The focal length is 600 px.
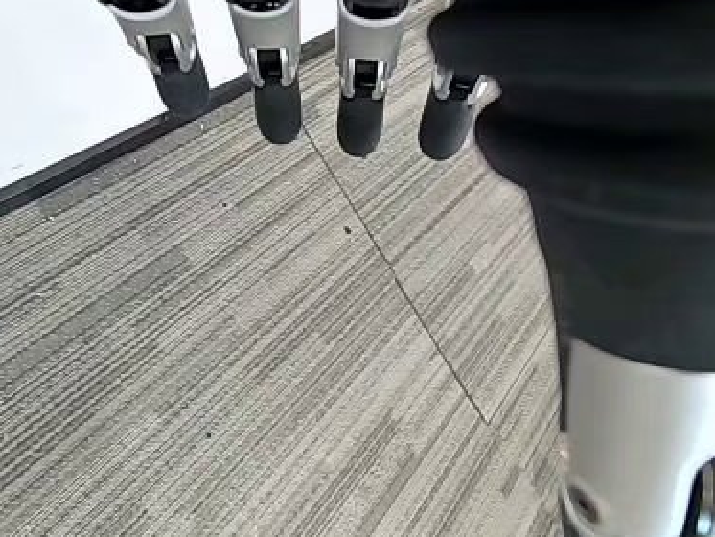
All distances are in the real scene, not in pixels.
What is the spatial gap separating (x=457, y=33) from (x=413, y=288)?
0.87m

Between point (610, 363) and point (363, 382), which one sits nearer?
point (610, 363)

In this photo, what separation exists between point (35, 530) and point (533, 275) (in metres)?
0.90

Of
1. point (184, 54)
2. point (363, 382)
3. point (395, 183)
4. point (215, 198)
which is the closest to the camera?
point (184, 54)

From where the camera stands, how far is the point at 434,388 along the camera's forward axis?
2.979 ft

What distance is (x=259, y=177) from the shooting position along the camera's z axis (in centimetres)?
78.5

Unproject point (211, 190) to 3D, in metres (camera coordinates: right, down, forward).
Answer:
(-0.181, -0.096, 0.737)

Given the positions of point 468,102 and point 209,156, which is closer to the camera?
point 468,102

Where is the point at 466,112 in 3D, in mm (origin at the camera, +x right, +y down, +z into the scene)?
(26, -38, 150)

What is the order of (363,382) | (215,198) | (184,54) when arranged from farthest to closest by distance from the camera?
(363,382)
(215,198)
(184,54)

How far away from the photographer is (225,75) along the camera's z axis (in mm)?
716

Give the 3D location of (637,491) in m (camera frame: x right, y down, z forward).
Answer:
(0.031, 0.025, 0.069)

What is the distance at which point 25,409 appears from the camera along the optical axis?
22.02 inches

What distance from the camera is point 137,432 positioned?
619 mm

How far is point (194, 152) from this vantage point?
2.403 ft

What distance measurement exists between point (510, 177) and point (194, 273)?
0.67 m

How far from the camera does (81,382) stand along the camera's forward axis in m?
0.59

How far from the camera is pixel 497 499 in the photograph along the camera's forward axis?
3.107 ft

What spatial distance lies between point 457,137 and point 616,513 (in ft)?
0.35

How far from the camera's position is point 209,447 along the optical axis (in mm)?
665

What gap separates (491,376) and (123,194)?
25.32 inches

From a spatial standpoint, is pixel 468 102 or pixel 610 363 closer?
pixel 610 363

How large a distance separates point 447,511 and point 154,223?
1.902ft
